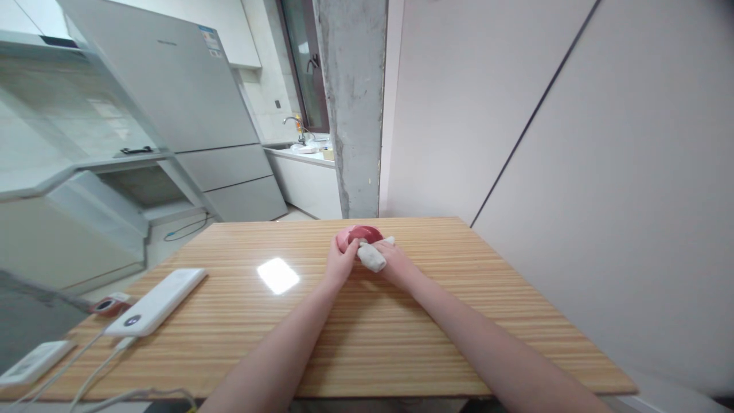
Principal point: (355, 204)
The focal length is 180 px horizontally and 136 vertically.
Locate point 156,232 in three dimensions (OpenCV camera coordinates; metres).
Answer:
(-2.047, 0.387, 1.819)

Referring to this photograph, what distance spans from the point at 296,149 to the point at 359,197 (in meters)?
0.730

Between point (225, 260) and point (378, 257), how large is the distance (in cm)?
45.9

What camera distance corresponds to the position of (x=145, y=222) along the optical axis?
5.978 feet

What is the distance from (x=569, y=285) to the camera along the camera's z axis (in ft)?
1.937

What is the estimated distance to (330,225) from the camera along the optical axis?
596 millimetres

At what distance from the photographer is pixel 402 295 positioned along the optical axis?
355 millimetres

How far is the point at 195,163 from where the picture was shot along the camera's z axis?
3.870 ft

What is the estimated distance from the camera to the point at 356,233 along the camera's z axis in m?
0.433

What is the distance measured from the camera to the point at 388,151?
0.668m

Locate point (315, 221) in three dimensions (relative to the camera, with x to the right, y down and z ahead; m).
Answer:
(-0.133, 0.080, 0.598)

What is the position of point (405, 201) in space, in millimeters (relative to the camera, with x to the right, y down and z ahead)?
(229, -14, 819)

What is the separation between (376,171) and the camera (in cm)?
69.5

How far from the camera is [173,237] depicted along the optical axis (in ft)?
5.803

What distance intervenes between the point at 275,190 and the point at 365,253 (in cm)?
153.6
